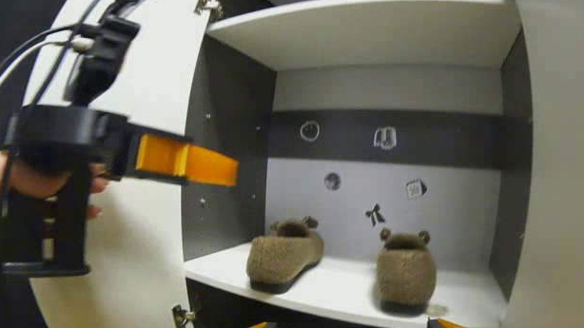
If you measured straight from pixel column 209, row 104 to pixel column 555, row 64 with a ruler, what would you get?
Approximately 50.3 cm.
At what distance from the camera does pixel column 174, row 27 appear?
Approximately 41.2 cm.
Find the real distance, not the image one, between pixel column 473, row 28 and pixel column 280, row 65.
Approximately 41.9 cm.
